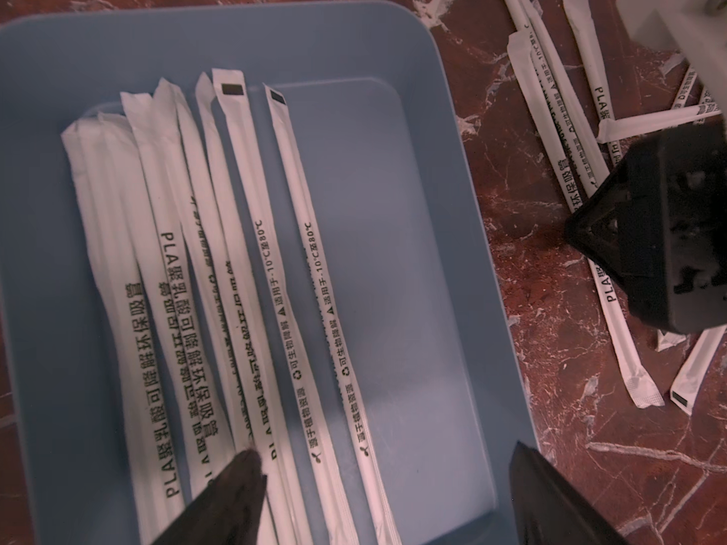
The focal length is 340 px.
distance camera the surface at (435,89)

~17.7 centimeters.

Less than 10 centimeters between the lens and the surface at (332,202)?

No.

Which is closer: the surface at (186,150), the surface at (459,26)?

The surface at (186,150).

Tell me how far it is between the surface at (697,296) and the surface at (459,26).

~19.2 centimeters.

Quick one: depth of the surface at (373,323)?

~17.8 centimeters.

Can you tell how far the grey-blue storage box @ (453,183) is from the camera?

~17.3 centimeters.

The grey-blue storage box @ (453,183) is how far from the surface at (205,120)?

~12.7 centimeters.

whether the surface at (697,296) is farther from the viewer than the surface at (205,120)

No.

